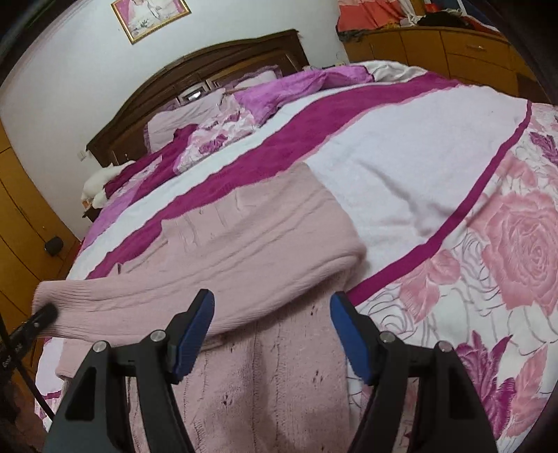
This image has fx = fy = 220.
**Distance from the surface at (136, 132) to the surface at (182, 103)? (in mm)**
Approximately 442 mm

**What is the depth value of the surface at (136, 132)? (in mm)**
Approximately 1338 mm

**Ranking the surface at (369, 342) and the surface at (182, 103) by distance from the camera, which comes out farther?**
The surface at (182, 103)

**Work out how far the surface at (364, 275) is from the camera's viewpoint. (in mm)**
Approximately 149 mm

